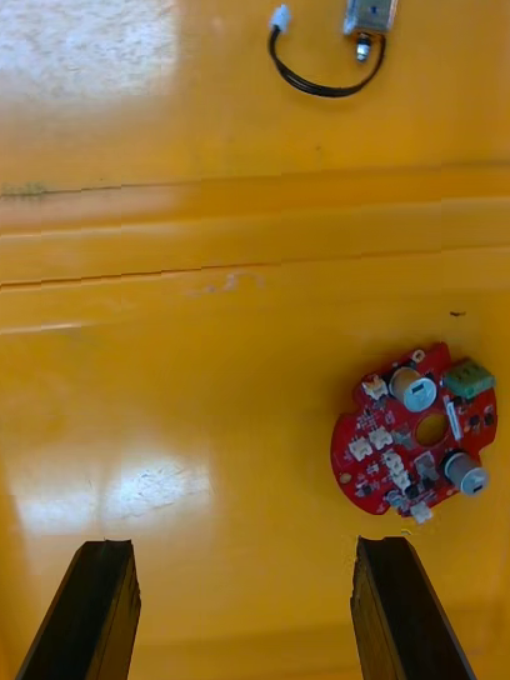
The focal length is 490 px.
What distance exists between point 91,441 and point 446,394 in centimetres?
17.2

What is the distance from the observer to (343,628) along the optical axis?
0.994 ft

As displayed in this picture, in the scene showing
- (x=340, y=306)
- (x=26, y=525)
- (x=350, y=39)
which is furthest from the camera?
(x=26, y=525)

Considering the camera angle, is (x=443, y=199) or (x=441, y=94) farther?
(x=441, y=94)

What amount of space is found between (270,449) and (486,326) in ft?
0.40

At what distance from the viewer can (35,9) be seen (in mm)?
166

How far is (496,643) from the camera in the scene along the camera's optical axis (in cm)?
31.1

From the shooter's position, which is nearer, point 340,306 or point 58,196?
point 58,196

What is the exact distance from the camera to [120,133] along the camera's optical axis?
18.5 centimetres

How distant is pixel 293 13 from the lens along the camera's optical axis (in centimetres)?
17.6

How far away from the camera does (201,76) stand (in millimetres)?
181

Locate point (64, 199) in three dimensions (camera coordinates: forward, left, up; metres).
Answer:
(0.184, 0.073, 0.053)

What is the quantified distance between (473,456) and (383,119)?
173 millimetres

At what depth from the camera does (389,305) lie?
225 mm

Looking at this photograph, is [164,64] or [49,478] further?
[49,478]

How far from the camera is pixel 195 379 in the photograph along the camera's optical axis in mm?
228

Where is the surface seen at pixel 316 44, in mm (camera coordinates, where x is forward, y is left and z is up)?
(181, -23, 112)

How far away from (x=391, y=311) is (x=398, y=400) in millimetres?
42

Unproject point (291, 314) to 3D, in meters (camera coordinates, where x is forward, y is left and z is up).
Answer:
(0.221, -0.017, 0.012)

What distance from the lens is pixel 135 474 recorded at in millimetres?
244

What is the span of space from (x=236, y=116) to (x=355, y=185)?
0.05 metres

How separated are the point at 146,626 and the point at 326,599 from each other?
0.345 ft

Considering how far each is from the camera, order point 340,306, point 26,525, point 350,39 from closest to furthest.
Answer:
1. point 350,39
2. point 340,306
3. point 26,525
